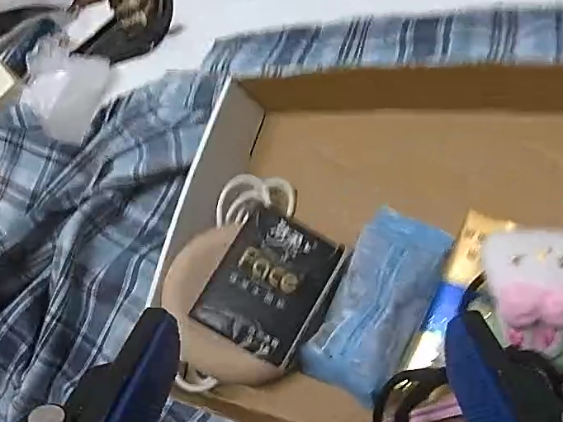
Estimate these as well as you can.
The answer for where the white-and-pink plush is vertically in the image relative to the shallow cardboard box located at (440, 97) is down.
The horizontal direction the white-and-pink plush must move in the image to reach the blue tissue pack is left.
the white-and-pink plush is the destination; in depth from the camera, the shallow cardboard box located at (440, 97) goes closer
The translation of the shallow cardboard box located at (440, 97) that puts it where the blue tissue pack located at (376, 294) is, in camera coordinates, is 0.041 metres to the left, 0.095 metres down and 0.045 metres back.
